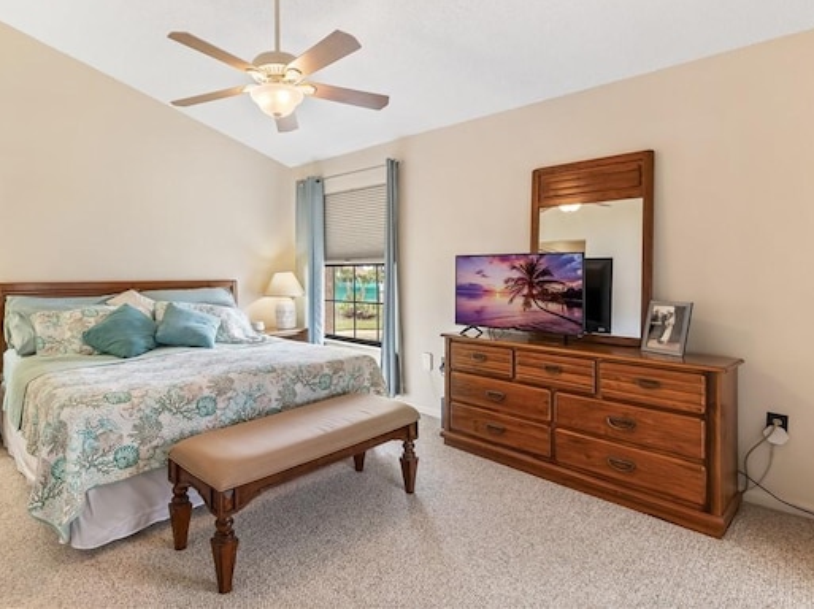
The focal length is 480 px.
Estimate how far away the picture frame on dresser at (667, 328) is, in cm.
270.7
